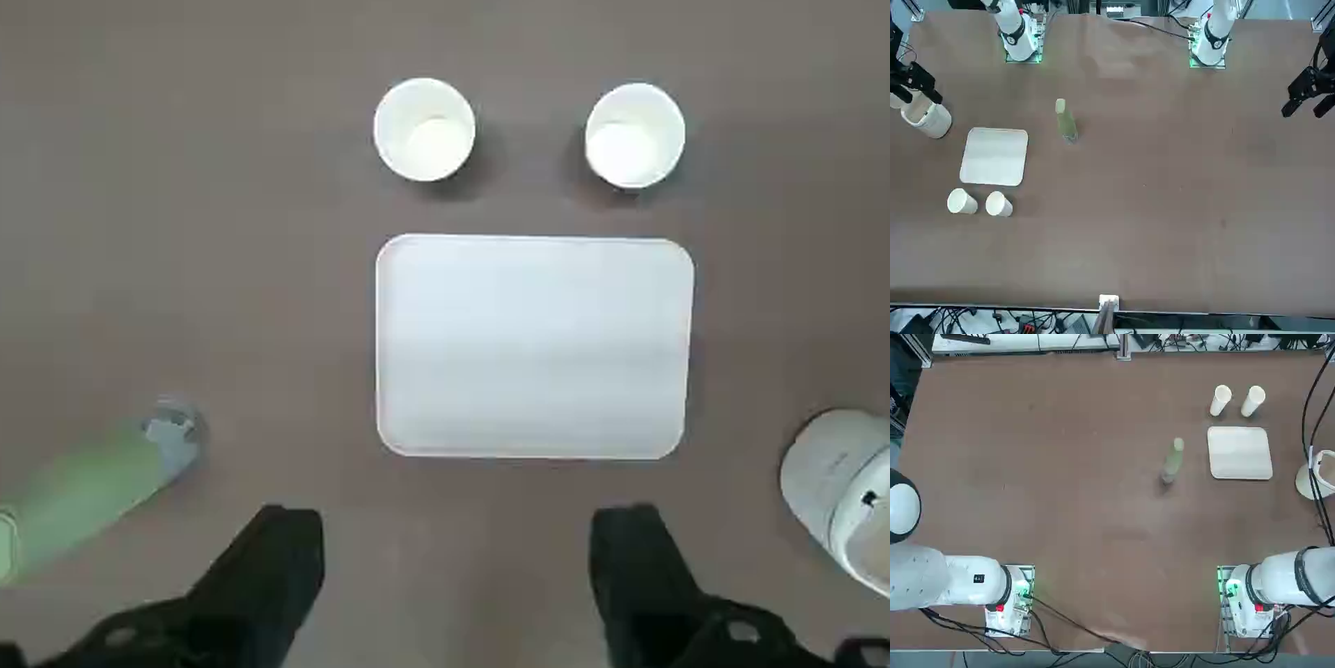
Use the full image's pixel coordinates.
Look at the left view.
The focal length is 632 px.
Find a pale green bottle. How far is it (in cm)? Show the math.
Location: (75, 492)
Endpoints: (62, 459), (103, 529)
Size in the image = √((103 - 62)² + (529 - 459)²) = 81 px
Actual size ≈ 6.5 cm
Depth = focal length × actual size / size in the image = 632 × 6.5 / 81 = 50.7 cm
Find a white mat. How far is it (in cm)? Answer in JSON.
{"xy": [536, 346], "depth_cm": 61.6}
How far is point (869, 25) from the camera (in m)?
0.580
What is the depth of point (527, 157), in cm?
59.7
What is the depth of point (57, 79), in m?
0.588
